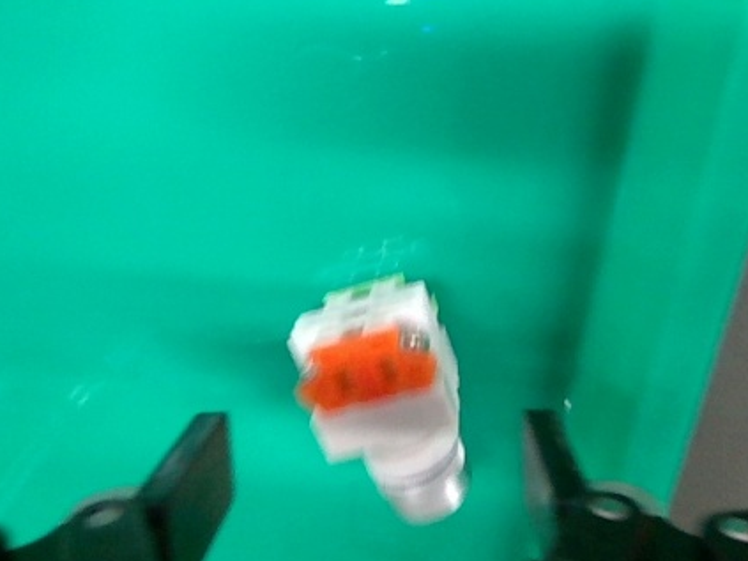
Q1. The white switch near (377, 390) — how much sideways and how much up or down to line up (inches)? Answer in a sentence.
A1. The end effector points straight at the white switch near (377, 390) after shifting 0.0 inches to the left and 0.6 inches up.

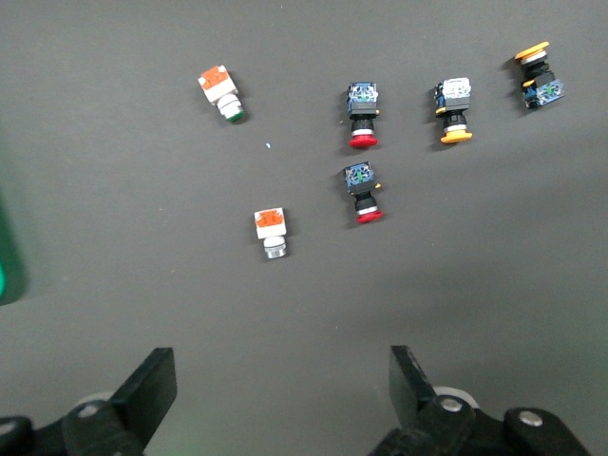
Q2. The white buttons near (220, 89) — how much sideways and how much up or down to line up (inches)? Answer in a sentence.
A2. The end effector points straight at the white buttons near (220, 89) after shifting 3.8 inches to the left and 8.4 inches up.

